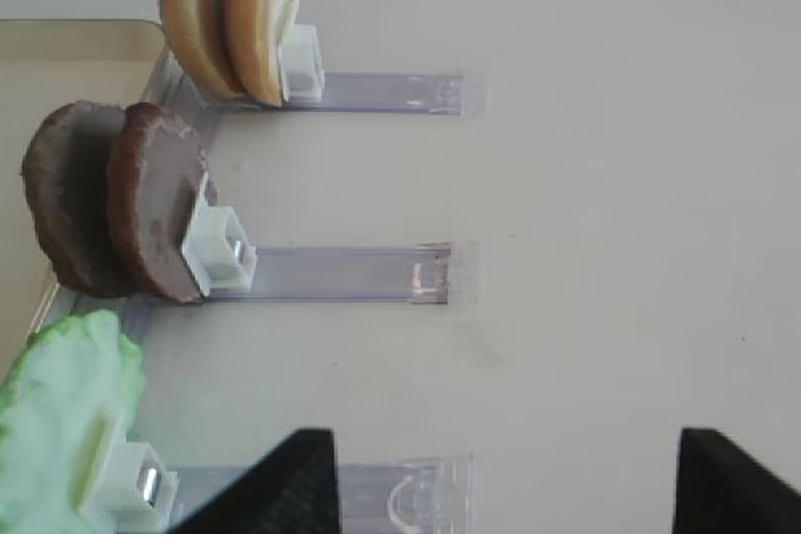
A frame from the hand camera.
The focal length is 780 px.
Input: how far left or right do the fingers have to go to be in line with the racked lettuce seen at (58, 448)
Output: Left: 155 millimetres.
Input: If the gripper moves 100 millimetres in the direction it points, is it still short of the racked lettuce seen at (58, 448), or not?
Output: Yes.
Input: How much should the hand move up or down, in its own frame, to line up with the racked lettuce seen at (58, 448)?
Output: Down: 75 millimetres.
